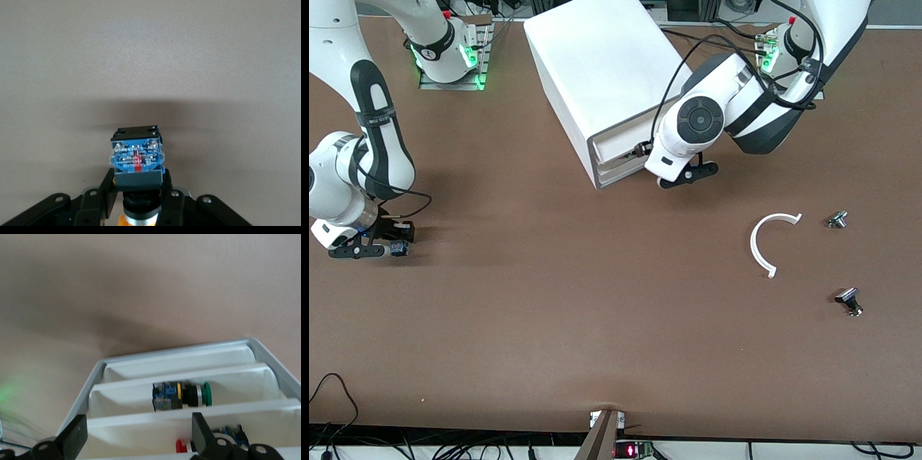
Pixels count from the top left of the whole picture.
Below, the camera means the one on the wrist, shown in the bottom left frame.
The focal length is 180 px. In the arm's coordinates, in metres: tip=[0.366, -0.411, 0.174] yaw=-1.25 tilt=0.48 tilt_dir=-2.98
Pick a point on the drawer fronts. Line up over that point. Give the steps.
Drawer fronts: pixel (141, 429)
Where the gripper would land: (153, 330)
Error right in the image ~ -0.004 m
Error up in the image ~ -0.047 m
Image right, in the arm's axes = (cos(yaw), sin(yaw)) = (cos(-1.25), sin(-1.25)) = (0.315, -0.949)
Image up, in the arm's axes = (-sin(yaw), cos(yaw)) = (0.949, 0.315)
Move = error right * image right + error up * image up = -0.004 * (0.315, -0.949) + (-0.047) * (0.949, 0.315) = (-0.046, -0.011) m
Goal = tip + move = (0.366, -0.411) + (-0.046, -0.011) = (0.320, -0.422) m
Length of the move = sqrt((-0.046)**2 + (-0.011)**2) = 0.047 m
Already lined up (within 0.02 m)? 0.047 >= 0.02, so no
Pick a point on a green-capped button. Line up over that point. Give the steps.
Green-capped button: pixel (180, 395)
Where the gripper would land: (153, 330)
Error right in the image ~ 0.042 m
Error up in the image ~ -0.033 m
Image right, in the arm's axes = (cos(yaw), sin(yaw)) = (cos(-1.25), sin(-1.25)) = (0.315, -0.949)
Image up, in the arm's axes = (-sin(yaw), cos(yaw)) = (0.949, 0.315)
Move = error right * image right + error up * image up = 0.042 * (0.315, -0.949) + (-0.033) * (0.949, 0.315) = (-0.018, -0.050) m
Goal = tip + move = (0.366, -0.411) + (-0.018, -0.050) = (0.348, -0.461) m
Length of the move = sqrt((-0.018)**2 + (-0.050)**2) = 0.053 m
Already lined up (within 0.02 m)? 0.053 >= 0.02, so no
